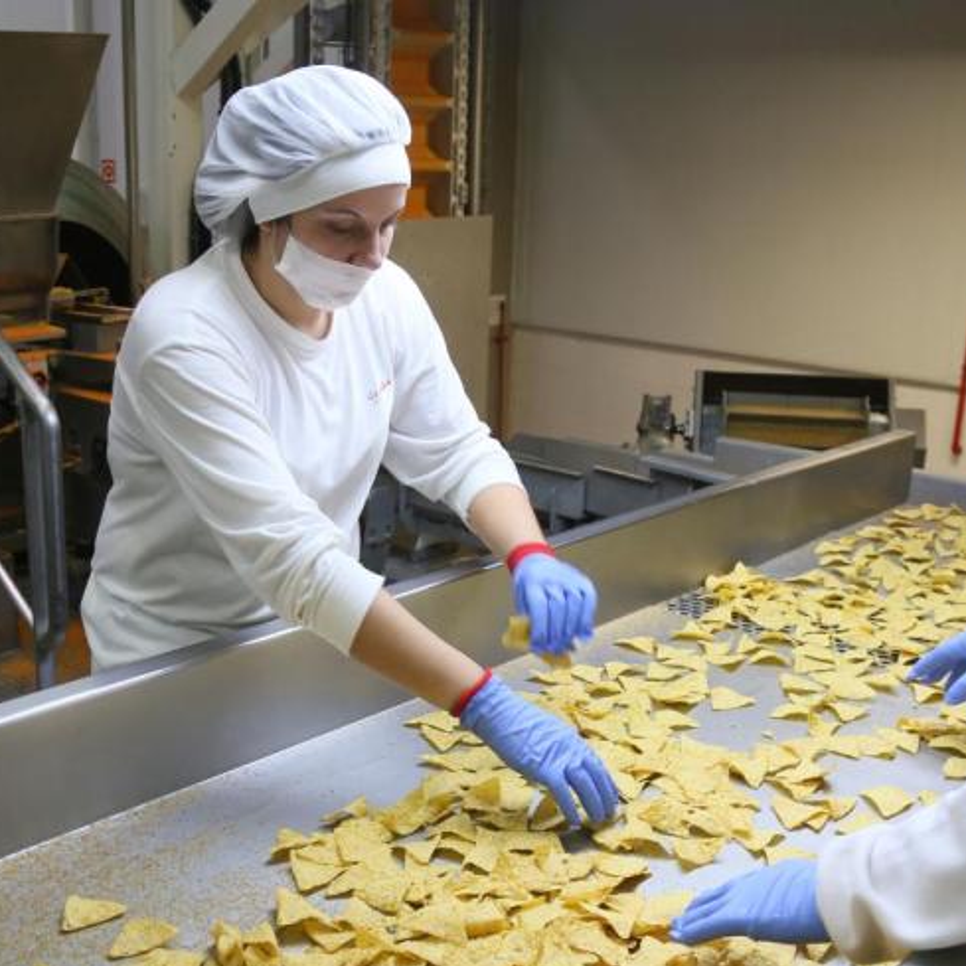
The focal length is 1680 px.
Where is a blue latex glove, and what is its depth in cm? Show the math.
Pixel: (759, 907)
Edge pixels: (672, 925), (818, 897)
Span in the image = √((818 - 672)² + (925 - 897)²) = 149 px
True span ≈ 15.5 cm
Depth = focal length · true span / span in the image = 1680 · 15.5 / 149 = 174.8 cm
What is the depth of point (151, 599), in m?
2.479
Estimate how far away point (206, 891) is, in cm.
191.3
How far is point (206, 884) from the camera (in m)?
1.929
